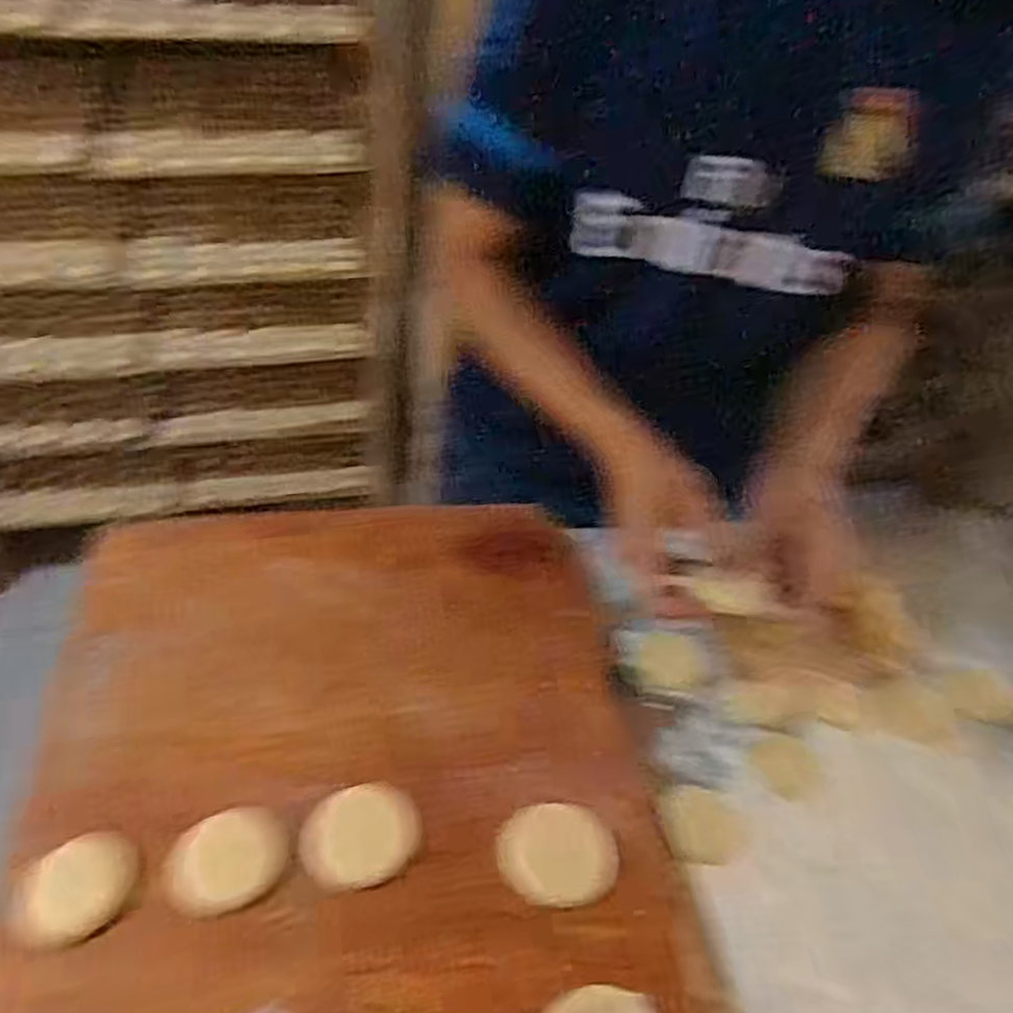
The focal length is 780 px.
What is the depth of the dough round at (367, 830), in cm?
52.5
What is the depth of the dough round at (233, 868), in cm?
50.7
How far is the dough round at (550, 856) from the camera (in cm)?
51.8
